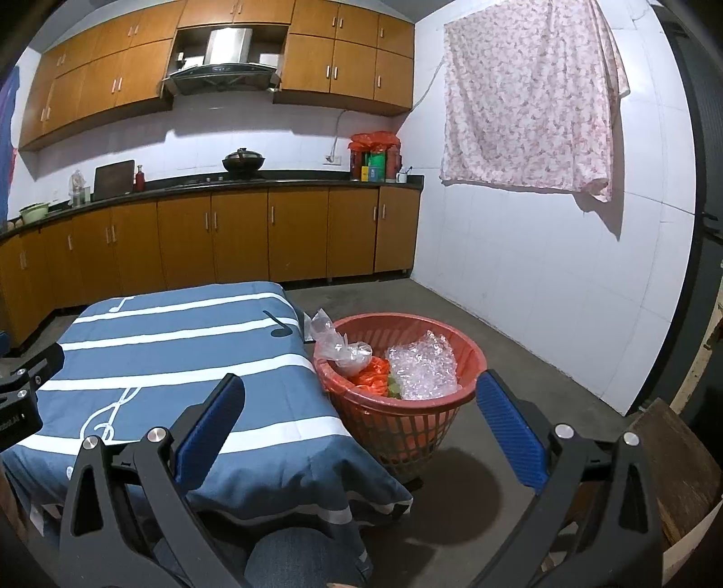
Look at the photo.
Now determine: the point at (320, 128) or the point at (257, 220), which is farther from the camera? point at (320, 128)
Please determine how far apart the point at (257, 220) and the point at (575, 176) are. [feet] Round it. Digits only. 6
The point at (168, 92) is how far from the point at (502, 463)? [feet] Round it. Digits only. 9
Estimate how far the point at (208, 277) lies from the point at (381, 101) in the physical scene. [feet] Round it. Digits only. 6
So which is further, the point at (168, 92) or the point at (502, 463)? point at (168, 92)
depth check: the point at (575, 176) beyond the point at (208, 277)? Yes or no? no
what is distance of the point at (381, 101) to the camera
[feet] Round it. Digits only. 6
